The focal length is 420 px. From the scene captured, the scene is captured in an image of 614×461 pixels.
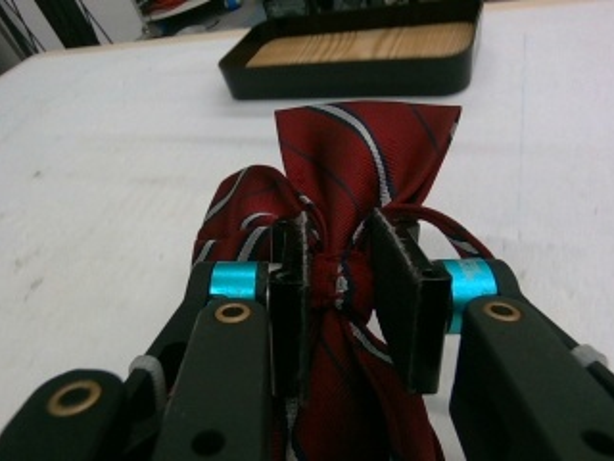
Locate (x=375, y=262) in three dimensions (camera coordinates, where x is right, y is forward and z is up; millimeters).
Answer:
(16, 99, -8)

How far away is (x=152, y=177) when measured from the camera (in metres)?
0.304

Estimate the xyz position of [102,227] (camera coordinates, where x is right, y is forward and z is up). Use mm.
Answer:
(-138, 276, 2)

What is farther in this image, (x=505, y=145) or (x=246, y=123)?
(x=246, y=123)

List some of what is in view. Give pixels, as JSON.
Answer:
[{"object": "tray", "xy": [352, 58]}, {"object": "bow tie", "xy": [352, 173]}]

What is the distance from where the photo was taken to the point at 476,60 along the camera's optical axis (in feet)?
1.023

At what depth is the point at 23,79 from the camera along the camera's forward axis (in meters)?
0.558

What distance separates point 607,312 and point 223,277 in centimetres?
15.6

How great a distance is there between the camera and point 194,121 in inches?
13.74

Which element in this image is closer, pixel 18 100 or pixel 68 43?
pixel 18 100

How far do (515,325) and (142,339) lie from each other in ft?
0.605

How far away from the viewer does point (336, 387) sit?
0.304 feet

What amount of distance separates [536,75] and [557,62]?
0.021 m

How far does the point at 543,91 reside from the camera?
0.268 meters

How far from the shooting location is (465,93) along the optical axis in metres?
0.286

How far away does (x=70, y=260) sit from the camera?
261 mm

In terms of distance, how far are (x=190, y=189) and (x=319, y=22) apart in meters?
0.209

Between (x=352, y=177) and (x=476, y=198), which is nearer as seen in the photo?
(x=352, y=177)
